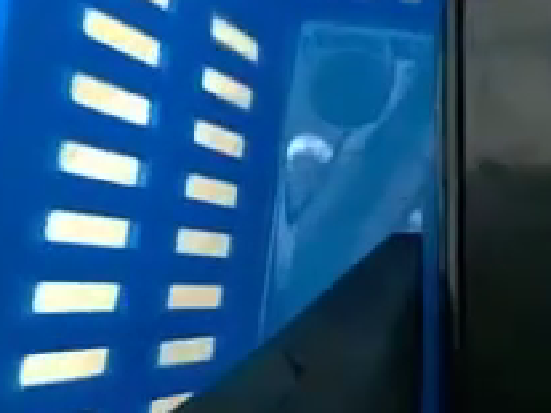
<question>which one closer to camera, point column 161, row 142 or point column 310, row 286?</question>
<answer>Point column 161, row 142</answer>
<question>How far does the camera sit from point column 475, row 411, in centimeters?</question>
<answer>9.4 centimetres</answer>
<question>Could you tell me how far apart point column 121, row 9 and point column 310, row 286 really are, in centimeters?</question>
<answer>5.7 centimetres</answer>
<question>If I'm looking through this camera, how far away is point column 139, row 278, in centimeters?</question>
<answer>11.4 centimetres</answer>
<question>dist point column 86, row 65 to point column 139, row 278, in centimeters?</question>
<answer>2.9 centimetres</answer>
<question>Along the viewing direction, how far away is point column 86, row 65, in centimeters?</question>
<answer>9.9 centimetres</answer>
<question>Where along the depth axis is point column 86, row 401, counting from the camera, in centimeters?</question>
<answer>10.6 centimetres</answer>
